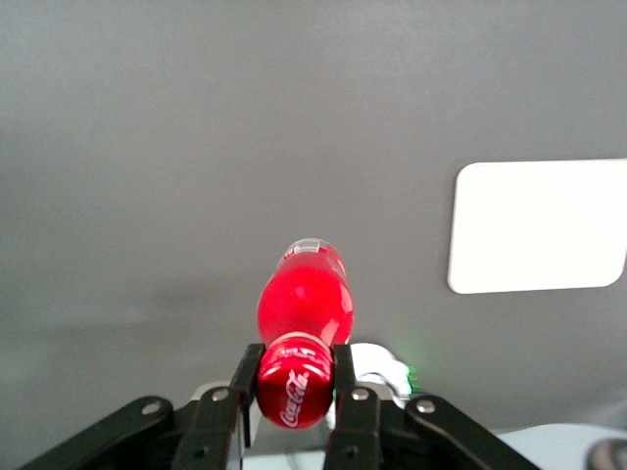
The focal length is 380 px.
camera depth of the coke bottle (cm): 17.8
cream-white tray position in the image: (536, 228)
